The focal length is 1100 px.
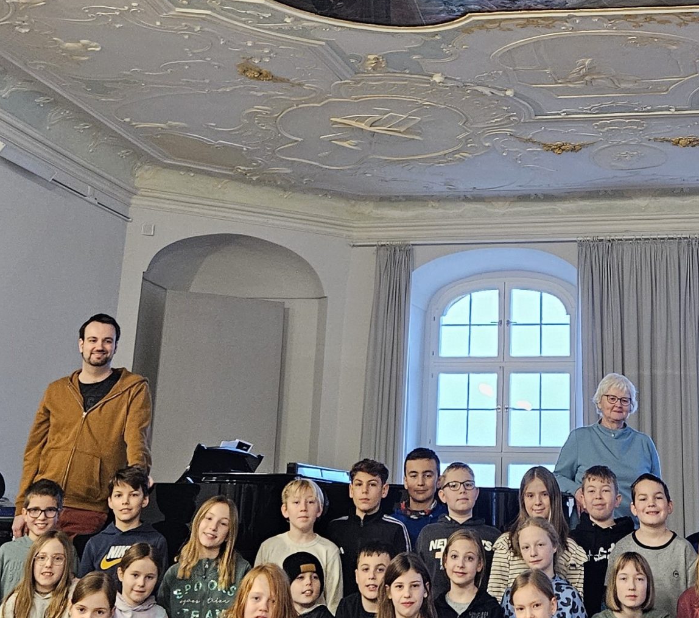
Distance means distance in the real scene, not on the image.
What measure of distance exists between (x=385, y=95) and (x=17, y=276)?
3.19 m

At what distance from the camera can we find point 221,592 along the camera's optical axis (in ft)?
15.1

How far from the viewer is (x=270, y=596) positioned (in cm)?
410

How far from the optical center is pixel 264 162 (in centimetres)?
1007

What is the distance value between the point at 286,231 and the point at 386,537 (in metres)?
5.84

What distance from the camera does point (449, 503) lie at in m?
5.55

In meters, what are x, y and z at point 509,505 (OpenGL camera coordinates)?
(0.99, -1.22, -6.66)

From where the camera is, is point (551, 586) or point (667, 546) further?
point (667, 546)

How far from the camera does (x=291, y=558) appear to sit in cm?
493

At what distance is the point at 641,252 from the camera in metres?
10.2

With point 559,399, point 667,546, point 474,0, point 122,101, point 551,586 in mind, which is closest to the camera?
point 551,586

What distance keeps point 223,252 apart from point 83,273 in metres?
1.64

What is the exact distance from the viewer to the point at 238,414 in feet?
34.1

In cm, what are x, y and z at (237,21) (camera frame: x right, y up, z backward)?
(-73, 189, -762)

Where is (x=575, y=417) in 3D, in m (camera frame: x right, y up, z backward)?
(2.17, -1.05, -10.36)

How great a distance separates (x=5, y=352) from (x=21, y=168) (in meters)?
1.47

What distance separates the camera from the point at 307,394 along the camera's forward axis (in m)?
10.6

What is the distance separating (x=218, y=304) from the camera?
35.0ft

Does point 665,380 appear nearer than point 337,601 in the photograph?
No

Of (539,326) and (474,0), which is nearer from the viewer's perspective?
(474,0)

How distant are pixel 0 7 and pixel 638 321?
5.82 m

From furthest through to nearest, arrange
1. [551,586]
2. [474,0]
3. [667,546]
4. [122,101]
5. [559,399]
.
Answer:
[559,399] > [122,101] > [474,0] > [667,546] > [551,586]

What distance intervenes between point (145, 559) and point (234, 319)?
6.35 meters
